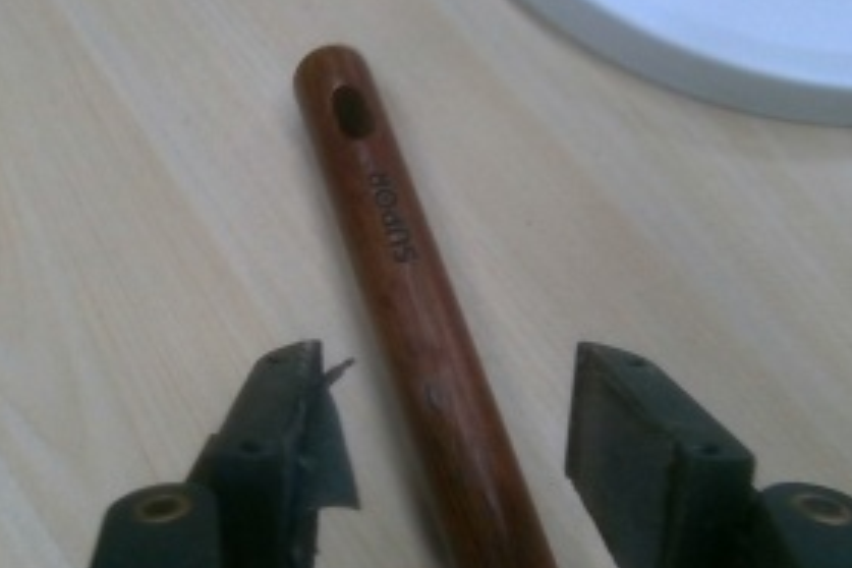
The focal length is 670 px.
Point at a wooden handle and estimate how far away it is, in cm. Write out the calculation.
Pixel: (419, 309)
Opposite edges: (385, 347), (462, 319)
Apparent span = sqrt((462 - 385)^2 + (347 - 319)^2) = 82 px
Real span ≈ 1.6 cm
Depth = focal length * real span / apparent span = 670 * 1.6 / 82 = 13.1 cm
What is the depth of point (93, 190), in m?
0.15
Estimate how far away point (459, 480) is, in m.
0.12
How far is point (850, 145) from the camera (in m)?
0.16
